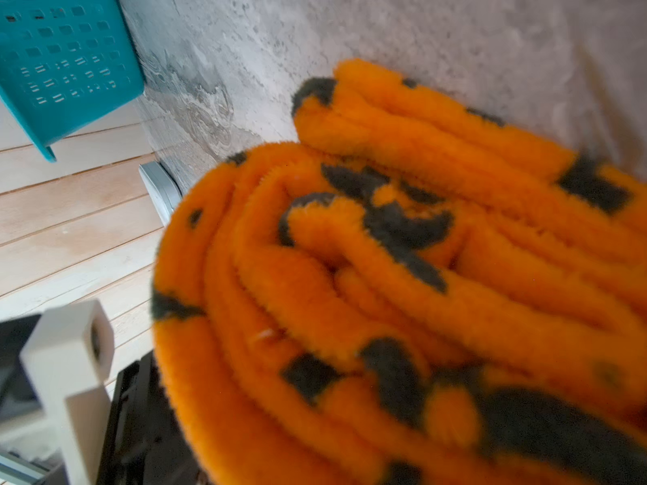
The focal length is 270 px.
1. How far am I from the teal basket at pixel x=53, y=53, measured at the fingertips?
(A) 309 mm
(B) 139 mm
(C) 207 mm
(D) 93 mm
A
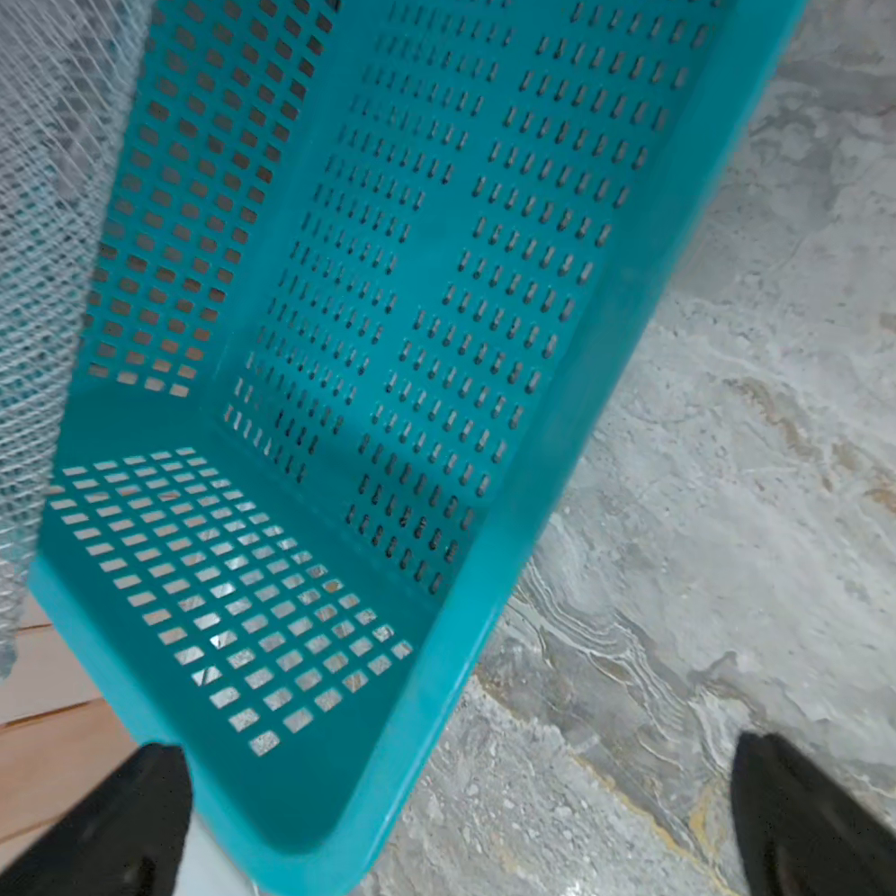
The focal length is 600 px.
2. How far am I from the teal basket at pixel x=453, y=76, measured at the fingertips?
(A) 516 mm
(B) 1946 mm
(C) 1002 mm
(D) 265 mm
D
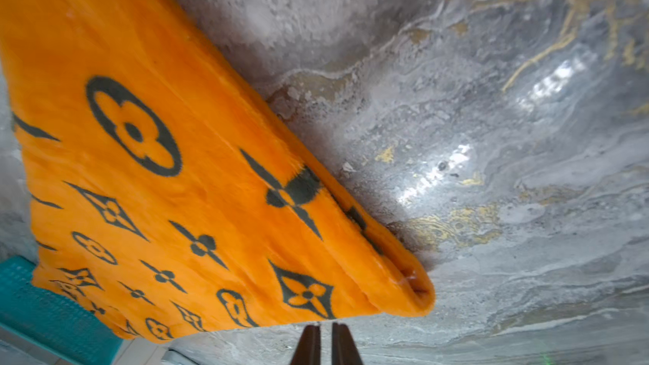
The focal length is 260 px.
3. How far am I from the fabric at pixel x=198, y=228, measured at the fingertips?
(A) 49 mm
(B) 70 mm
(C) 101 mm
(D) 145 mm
D
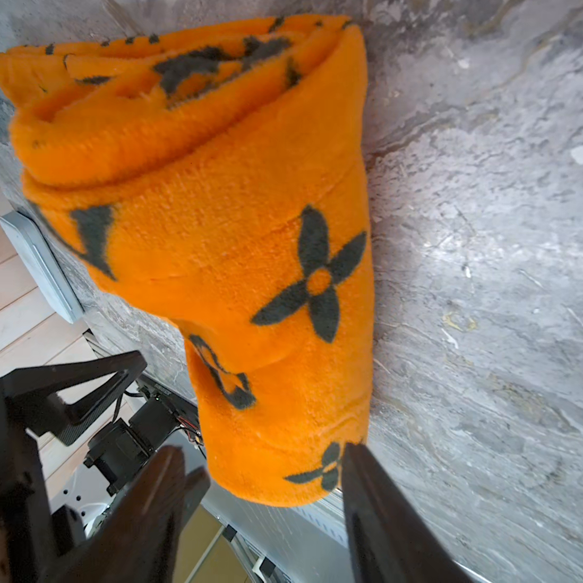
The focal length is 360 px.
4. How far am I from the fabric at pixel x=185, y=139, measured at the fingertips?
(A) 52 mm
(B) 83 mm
B
